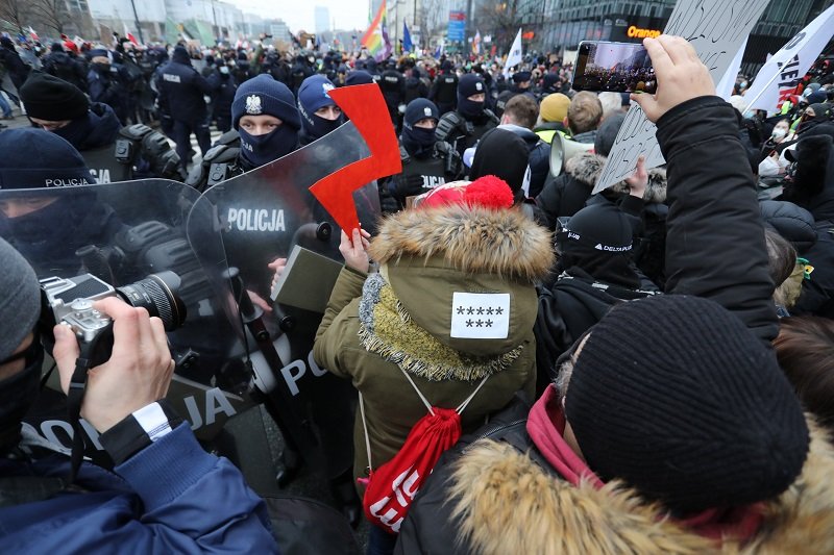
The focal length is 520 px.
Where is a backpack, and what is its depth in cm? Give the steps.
Location: (410, 462)
Opposite edges: (370, 521), (485, 377)
Size in pixels = √((485 - 370)² + (521 - 377)²) = 184 px
Physical size ≈ 32.0 cm
Distance = focal length × physical size / size in pixels = 520 × 32.0 / 184 = 90.4 cm
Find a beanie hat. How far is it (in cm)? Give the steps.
Location: (686, 405)
Opposite edges: (584, 345), (799, 472)
Size in pixels = √((799 - 584)² + (472 - 345)²) = 250 px
Physical size ≈ 24.1 cm
Distance = focal length × physical size / size in pixels = 520 × 24.1 / 250 = 50.1 cm
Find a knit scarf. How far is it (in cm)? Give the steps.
Location: (417, 341)
Opposite edges: (359, 307), (492, 374)
Size in pixels = √((492 - 359)² + (374 - 307)²) = 149 px
Physical size ≈ 25.2 cm
Distance = focal length × physical size / size in pixels = 520 × 25.2 / 149 = 87.9 cm
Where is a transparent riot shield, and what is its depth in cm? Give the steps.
Location: (291, 328)
Opposite edges: (275, 162), (313, 465)
Size in pixels = √((313 - 275)² + (465 - 162)²) = 305 px
Physical size ≈ 71.5 cm
Distance = focal length × physical size / size in pixels = 520 × 71.5 / 305 = 121.9 cm
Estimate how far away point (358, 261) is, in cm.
108.8
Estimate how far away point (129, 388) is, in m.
0.60
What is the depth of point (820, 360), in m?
0.84
